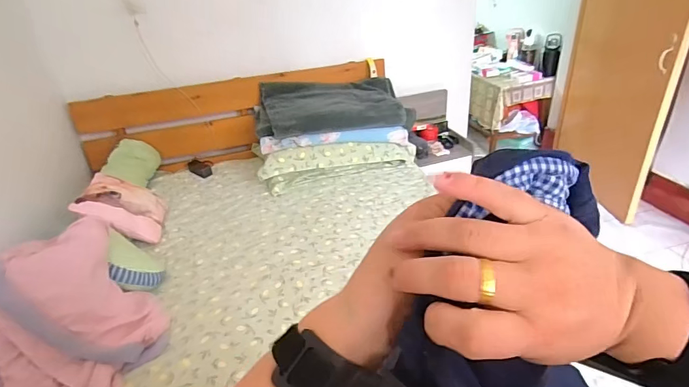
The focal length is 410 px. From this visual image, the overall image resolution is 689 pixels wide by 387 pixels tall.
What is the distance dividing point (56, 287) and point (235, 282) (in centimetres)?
46.7

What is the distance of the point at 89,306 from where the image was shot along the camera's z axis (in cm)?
101.5

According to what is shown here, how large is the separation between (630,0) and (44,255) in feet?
8.69

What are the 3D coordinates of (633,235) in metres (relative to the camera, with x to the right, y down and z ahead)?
(1.387, 0.199, 1.966)

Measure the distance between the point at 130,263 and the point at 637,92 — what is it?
239.5 cm

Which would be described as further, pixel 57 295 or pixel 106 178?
pixel 106 178

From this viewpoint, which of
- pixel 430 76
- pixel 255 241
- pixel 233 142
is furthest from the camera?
pixel 430 76

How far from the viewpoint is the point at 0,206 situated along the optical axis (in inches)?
53.93

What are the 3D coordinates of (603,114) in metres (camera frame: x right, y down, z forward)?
(1.465, -0.449, 2.313)

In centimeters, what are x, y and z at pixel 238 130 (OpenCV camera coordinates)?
(-52.9, -31.4, 203.9)

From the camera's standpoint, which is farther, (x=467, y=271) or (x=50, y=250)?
(x=50, y=250)

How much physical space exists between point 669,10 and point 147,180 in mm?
2440

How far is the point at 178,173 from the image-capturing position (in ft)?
6.32

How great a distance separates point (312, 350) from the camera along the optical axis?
230 mm

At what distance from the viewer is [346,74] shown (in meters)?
2.01

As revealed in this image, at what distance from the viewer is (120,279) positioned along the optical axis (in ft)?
3.79

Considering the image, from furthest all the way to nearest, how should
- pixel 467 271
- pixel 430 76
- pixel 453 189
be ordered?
pixel 430 76
pixel 453 189
pixel 467 271

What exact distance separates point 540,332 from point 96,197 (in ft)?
4.99

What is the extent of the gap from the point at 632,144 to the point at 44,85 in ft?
9.00

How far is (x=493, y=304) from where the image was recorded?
0.636ft

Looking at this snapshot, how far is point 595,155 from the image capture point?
2.40 m

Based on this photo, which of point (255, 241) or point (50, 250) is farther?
point (255, 241)

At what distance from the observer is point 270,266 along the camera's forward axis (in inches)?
52.85
